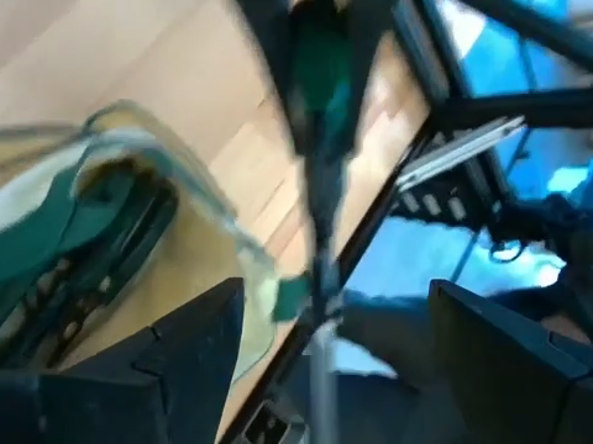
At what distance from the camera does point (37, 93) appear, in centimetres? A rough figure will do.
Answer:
26
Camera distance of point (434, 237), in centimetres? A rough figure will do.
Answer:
207
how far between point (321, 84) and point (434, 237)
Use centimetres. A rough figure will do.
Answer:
207
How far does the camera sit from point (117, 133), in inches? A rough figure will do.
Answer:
7
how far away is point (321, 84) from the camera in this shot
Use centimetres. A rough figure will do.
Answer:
13
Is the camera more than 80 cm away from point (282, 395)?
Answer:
No.
